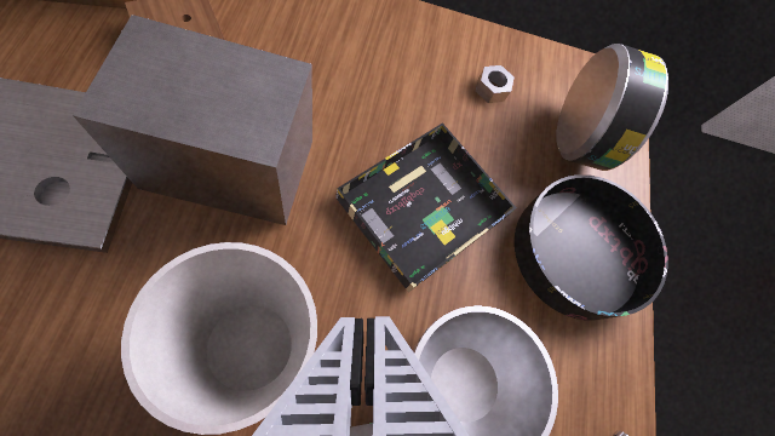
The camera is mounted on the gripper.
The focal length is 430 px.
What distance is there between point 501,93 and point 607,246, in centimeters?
approximately 14.2 cm
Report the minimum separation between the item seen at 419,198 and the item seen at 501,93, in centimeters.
approximately 5.6 cm
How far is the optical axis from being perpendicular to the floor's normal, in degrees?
approximately 67°
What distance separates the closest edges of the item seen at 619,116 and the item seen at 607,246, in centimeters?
approximately 0.7 cm
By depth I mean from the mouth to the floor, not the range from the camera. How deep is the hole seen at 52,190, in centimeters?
approximately 0.7 cm
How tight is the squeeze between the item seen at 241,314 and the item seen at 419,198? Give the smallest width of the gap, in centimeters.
approximately 6.9 cm
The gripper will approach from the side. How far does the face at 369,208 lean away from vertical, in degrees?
approximately 90°
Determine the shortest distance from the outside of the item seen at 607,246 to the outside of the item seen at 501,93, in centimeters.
approximately 8.5 cm
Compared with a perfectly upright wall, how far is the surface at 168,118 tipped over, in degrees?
approximately 90°
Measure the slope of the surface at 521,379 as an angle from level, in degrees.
approximately 54°
